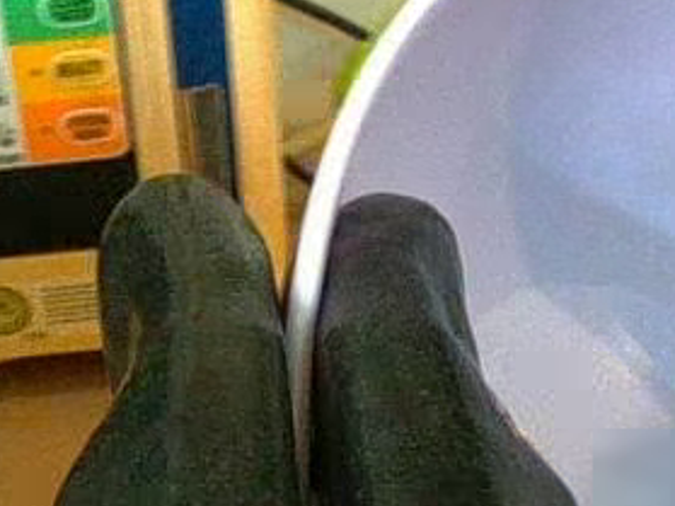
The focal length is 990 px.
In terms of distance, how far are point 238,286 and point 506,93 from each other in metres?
0.06

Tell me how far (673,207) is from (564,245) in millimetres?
19

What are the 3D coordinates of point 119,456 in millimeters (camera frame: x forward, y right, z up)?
(64, -15, -14)

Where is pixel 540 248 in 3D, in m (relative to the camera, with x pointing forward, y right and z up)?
(0.149, 0.029, 0.001)

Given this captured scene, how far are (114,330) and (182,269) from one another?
0.01m

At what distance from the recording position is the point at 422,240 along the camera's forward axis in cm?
9.3

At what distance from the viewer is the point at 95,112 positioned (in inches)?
11.85

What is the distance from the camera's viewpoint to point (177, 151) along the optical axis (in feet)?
1.03

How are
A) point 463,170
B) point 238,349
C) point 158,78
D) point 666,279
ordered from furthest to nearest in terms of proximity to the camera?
point 158,78
point 666,279
point 463,170
point 238,349

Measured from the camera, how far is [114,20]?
0.29m

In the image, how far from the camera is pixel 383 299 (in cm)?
8.1

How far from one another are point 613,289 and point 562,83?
0.04 meters

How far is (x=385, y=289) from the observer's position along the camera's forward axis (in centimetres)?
8.3

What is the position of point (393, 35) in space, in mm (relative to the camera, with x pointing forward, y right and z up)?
(100, 5, 22)

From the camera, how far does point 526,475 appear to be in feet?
0.22

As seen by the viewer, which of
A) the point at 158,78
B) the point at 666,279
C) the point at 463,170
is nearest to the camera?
the point at 463,170

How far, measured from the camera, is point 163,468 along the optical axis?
62 mm

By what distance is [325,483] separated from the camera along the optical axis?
0.232 feet

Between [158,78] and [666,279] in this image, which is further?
[158,78]

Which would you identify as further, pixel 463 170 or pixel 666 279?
pixel 666 279

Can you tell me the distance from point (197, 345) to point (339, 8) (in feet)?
1.36

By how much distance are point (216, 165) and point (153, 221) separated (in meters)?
0.23
